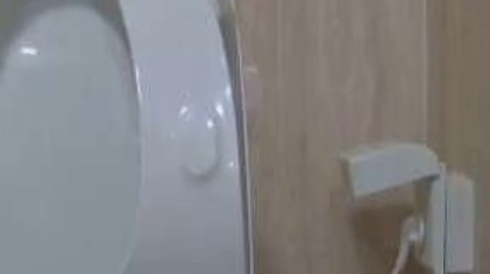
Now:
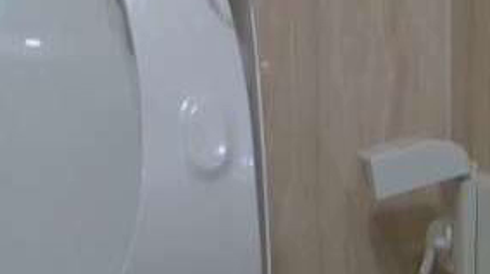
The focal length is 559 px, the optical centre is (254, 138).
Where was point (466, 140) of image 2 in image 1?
[439, 142]
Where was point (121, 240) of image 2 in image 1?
[123, 231]
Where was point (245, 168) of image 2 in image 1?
[232, 172]
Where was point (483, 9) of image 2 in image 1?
[454, 23]
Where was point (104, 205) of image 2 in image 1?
[108, 200]
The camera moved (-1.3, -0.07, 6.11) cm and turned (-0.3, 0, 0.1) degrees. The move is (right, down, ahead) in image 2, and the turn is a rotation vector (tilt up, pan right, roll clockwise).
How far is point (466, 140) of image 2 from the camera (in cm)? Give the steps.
Same point in image 1: (439, 142)
Lens distortion: small
With the camera's turn undone = (439, 142) rotated by (0.3, 0, -0.1) degrees = (439, 139)
Disparity in x = 439 - 466 = -27 px
Pixels from centre = 439 - 254 = 185 px
Depth = (focal length × move right - pixels from centre × move ahead) / disparity = (559 × (-1.3) - 185 × 6.11) / (-27) = (-726.7 - 1130.35) / (-27) = -1857.05 / (-27) = 68.8 cm
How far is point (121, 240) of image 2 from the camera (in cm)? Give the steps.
Same point in image 1: (123, 231)
Lens distortion: small, but non-square pixels can throw off triangulation
Depth ≈ 44.5 cm
